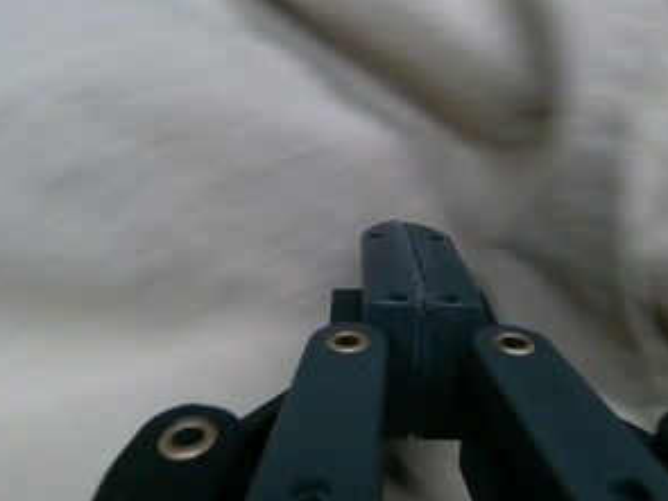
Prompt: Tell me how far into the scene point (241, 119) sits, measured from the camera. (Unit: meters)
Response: 0.161 m

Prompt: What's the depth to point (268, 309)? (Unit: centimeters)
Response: 14.8 cm

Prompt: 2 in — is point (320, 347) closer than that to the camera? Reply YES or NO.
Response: NO

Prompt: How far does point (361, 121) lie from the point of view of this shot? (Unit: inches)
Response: 6.5 in

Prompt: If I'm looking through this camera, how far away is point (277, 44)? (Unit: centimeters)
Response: 17.3 cm

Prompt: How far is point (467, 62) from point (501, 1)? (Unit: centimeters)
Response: 2.8 cm

